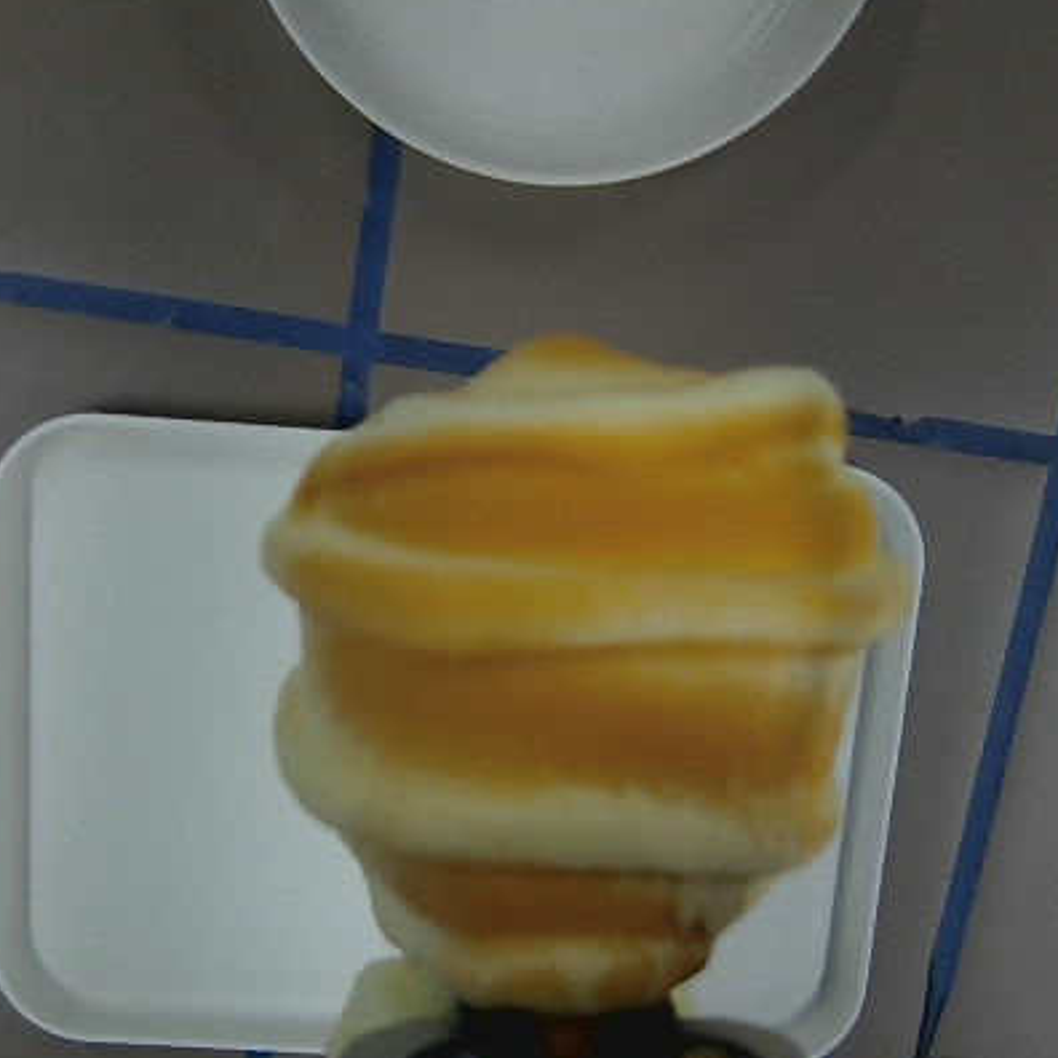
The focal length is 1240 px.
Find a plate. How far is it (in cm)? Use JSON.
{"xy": [559, 33], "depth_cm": 38.1}
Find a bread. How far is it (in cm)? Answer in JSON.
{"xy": [594, 586], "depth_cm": 11.1}
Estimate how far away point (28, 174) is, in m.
0.392
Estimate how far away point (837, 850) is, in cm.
43.7
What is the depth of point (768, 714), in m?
0.113
